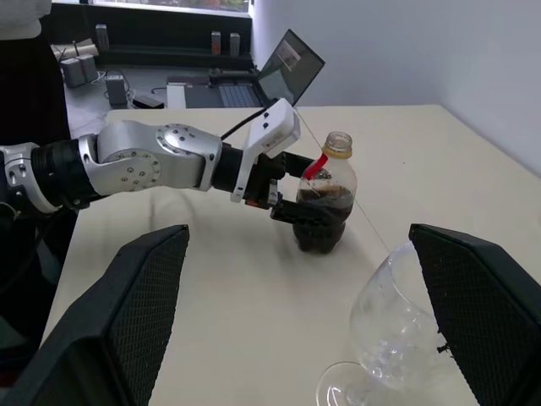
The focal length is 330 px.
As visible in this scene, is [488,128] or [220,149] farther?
[488,128]

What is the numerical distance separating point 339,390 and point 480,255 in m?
0.27

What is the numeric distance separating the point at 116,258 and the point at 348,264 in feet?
1.20

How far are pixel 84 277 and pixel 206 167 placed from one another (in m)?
0.18

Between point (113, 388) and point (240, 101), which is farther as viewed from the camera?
point (240, 101)

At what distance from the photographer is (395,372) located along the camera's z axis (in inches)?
7.88

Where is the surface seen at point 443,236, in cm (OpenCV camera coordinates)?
(4.7, 0.9, 8.8)

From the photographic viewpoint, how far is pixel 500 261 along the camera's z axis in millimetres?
71

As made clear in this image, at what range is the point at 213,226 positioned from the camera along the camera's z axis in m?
0.43

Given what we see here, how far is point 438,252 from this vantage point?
8.9 centimetres

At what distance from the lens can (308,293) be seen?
0.37 metres

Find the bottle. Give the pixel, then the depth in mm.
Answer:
[327,202], 363 mm

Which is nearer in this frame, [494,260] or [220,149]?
[494,260]

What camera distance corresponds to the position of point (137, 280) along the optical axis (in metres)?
0.07

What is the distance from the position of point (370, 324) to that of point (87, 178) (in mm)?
266

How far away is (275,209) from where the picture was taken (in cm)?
35.1

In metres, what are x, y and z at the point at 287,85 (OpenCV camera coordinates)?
(0.061, -0.336, 0.945)

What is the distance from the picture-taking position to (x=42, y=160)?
298 millimetres
